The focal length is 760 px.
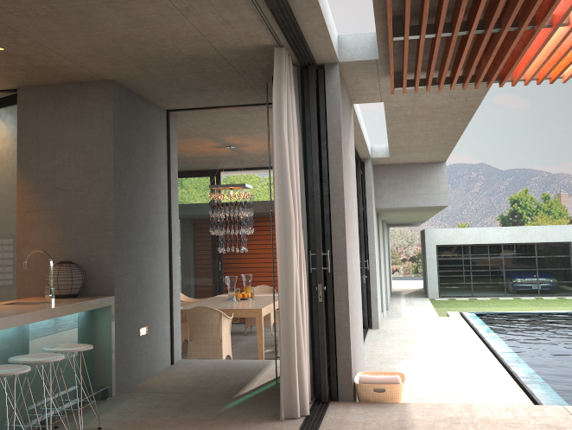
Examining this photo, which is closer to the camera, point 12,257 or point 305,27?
point 305,27

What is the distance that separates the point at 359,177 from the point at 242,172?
10.9ft

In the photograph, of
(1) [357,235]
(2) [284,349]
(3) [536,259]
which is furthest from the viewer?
(3) [536,259]

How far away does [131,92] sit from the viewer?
7.70 metres

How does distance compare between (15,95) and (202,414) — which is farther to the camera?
(15,95)

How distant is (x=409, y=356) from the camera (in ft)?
37.1

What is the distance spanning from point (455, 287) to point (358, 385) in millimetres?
25676

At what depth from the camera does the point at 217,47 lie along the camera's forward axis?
614cm

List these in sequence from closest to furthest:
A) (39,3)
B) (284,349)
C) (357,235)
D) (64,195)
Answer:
(39,3) → (284,349) → (64,195) → (357,235)

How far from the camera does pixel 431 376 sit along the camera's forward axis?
967 centimetres

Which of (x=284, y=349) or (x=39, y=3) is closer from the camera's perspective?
(x=39, y=3)

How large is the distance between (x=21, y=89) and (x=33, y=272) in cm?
180

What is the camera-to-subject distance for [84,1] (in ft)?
15.8

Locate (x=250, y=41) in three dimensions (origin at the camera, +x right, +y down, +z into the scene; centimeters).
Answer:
(-28, -138, 600)

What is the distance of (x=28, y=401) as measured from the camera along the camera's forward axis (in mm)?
5733

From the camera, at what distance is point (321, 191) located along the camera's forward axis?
7.15 metres

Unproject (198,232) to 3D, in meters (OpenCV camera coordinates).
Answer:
(-1.87, 0.37, 16.26)

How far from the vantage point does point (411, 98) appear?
879cm

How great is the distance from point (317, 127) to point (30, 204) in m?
2.85

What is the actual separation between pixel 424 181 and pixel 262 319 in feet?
22.6

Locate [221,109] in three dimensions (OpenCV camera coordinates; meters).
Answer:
(-0.77, -1.26, 9.02)

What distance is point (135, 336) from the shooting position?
7.62 meters

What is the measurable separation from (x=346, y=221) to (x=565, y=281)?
26398 mm
